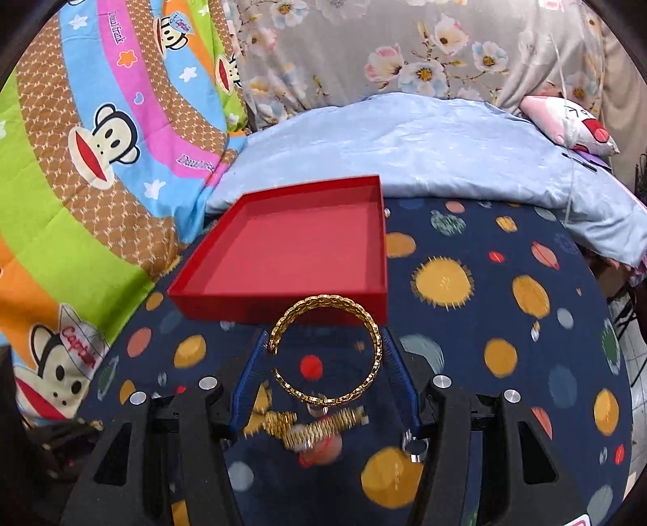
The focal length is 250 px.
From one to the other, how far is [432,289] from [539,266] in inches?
6.30

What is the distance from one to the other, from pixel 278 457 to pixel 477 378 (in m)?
0.17

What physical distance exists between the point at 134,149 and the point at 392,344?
64.7 cm

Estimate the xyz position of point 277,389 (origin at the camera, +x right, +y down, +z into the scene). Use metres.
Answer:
(-0.041, 0.101, 0.198)

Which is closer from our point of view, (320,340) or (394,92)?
(320,340)

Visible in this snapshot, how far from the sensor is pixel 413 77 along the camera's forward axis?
773 millimetres

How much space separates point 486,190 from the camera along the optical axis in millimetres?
331

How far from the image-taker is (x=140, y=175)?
425mm

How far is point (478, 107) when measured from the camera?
738 millimetres

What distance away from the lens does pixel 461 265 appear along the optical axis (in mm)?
258

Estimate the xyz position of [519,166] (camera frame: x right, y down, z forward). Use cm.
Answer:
(40.2, -21.8, 36.6)

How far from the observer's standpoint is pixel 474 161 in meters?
0.40

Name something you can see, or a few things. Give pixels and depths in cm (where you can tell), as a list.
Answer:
- gold bangle [327,352]
- empty red tray [294,242]: 35.3 cm

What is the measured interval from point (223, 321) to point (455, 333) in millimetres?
241

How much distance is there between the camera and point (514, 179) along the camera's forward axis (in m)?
0.33

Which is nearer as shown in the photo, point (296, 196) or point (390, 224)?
point (390, 224)

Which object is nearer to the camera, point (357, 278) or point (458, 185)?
point (357, 278)

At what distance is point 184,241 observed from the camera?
437 mm
